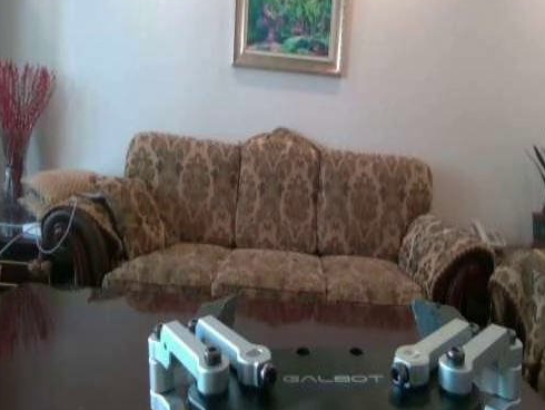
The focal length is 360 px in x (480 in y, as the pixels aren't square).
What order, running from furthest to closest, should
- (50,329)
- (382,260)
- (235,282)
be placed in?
1. (382,260)
2. (235,282)
3. (50,329)

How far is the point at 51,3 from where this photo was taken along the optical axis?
2.751 m

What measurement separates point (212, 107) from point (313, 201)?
95.0 centimetres

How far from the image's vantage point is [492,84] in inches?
102.50

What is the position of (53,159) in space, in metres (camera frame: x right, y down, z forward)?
(-1.636, -0.258, 2.845)

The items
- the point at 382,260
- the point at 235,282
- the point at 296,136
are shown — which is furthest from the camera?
the point at 296,136

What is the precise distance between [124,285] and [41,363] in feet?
2.881

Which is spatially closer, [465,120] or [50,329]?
[50,329]

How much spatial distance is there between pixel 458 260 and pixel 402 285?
299 millimetres

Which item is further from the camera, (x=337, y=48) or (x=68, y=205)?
(x=337, y=48)

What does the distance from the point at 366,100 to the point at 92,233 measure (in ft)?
6.313

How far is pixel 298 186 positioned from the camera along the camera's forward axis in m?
2.439

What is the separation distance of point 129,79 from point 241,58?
847mm

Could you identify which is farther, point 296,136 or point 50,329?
point 296,136

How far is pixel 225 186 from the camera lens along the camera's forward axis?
8.053ft

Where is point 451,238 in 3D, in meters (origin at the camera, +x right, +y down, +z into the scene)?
(0.941, 0.134, 1.836)

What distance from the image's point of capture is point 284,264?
204.0 centimetres

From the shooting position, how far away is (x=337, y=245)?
7.756 feet

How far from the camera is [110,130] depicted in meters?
2.806

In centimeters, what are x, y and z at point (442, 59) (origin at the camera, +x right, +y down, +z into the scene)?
(128.9, -82.7, 261.5)

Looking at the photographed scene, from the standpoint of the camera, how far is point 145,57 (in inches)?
108.05

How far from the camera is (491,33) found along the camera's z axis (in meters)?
2.573

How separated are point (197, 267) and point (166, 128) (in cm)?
114.6
